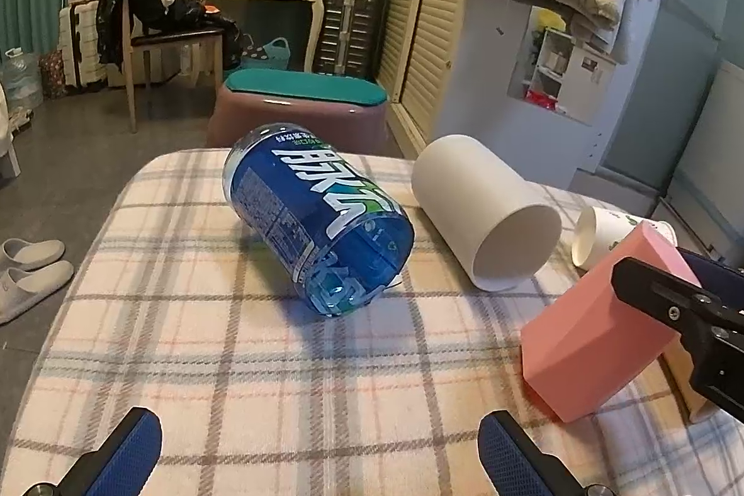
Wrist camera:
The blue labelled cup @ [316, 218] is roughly 2.3 in across.
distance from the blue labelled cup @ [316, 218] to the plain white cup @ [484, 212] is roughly 4.0 in
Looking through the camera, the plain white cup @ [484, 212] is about 8.0 in away.
